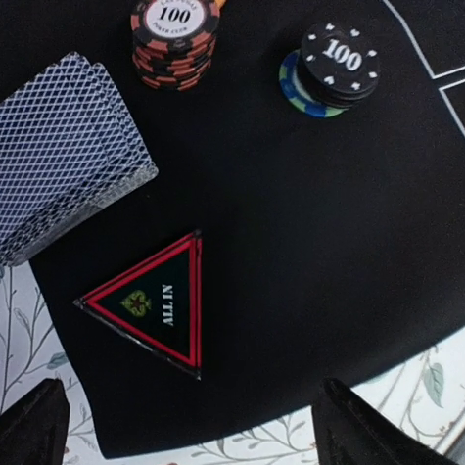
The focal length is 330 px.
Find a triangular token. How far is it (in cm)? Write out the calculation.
Position in the image: (151, 302)
Endpoints: (75, 304), (200, 305)
Size in the image = √((200 − 75)² + (305 − 304)²) = 125 px
Real size ≈ 6.0 cm
Depth = focal length × real size / size in the image = 330 × 6.0 / 125 = 15.8 cm
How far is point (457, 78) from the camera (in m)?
0.139
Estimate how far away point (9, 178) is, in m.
0.136
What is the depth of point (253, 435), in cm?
14.9
